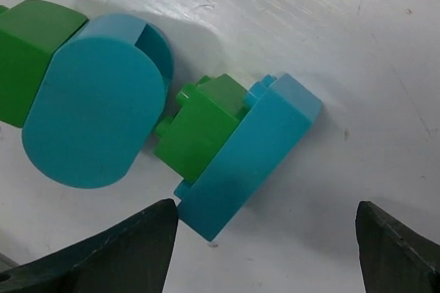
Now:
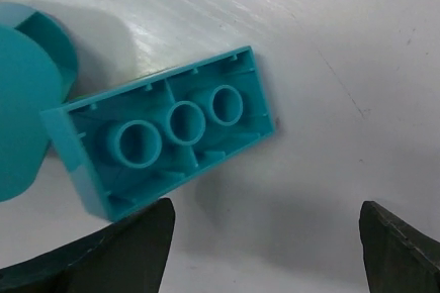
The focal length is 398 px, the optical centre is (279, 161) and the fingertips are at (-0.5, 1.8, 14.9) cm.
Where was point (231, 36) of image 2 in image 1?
[311, 51]
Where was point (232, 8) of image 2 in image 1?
[316, 25]
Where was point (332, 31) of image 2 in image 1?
[409, 53]
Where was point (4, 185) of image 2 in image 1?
[103, 174]
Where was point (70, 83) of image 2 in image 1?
[167, 90]
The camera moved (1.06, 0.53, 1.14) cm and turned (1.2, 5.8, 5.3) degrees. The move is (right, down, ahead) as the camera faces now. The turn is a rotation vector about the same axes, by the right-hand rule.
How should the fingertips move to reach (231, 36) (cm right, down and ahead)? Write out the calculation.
In image 1: (311, 51)
Lens distortion: small
With the camera's turn undone = (311, 51) rotated by (-1.2, -5.8, -5.3) degrees = (261, 59)
Shift in x = 261 − 231 = 30 px
Pixels from centre = 261 − 279 = -18 px
Depth = (focal length × move right − pixels from centre × move ahead) / shift = (398 × 1.06 − (-18) × 1.14) / 30 = (421.88 − (-20.52)) / 30 = 442.4 / 30 = 14.7 cm
Right of the camera = (x − centre x) × depth / focal length = (231 − 279) × 14.7 / 398 = -1.8 cm
Down from the camera = (y − centre y) × depth / focal length = (36 − 161) × 14.7 / 398 = -4.6 cm
From the fingertips = (right, down, depth) − fingertips = (-1.8, -4.6, 14.7) − (-0.5, 1.8, 14.9) = (-1.3, -6.4, -0.2) cm
Between the fingers? no
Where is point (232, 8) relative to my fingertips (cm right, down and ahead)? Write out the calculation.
In image 1: (316, 25)
Lens distortion: small
With the camera's turn undone = (316, 25) rotated by (-1.2, -5.8, -5.3) degrees = (263, 34)
Shift in x = 263 − 232 = 31 px
Pixels from centre = 263 − 279 = -16 px
Depth = (focal length × move right − pixels from centre × move ahead) / shift = (398 × 1.06 − (-16) × 1.14) / 31 = (421.88 − (-18.24)) / 31 = 440.12 / 31 = 14.2 cm
Right of the camera = (x − centre x) × depth / focal length = (232 − 279) × 14.2 / 398 = -1.7 cm
Down from the camera = (y − centre y) × depth / focal length = (8 − 161) × 14.2 / 398 = -5.5 cm
From the fingertips = (right, down, depth) − fingertips = (-1.7, -5.5, 14.2) − (-0.5, 1.8, 14.9) = (-1.2, -7.3, -0.7) cm
Between the fingers? no
